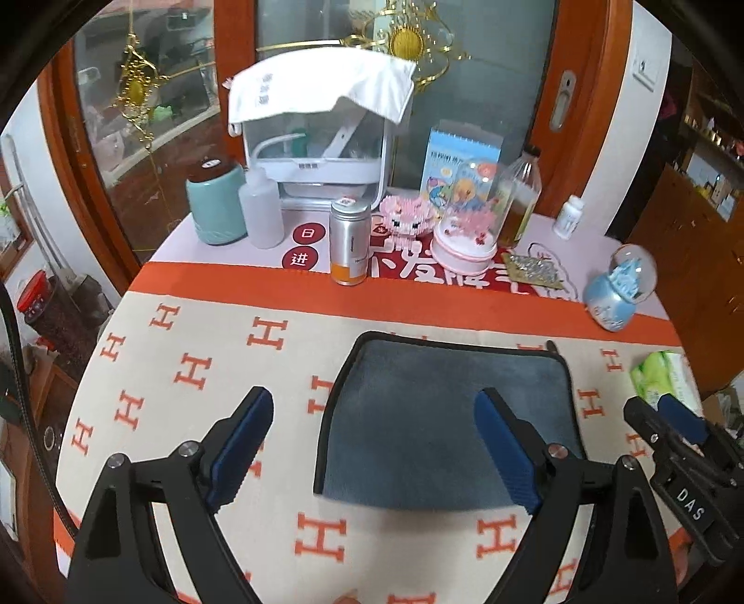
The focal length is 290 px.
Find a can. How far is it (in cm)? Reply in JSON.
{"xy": [349, 227], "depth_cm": 32.8}
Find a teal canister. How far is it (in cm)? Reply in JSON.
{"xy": [215, 179], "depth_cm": 35.4}
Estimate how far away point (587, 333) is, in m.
0.370
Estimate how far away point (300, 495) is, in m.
0.228
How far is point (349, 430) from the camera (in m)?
0.256
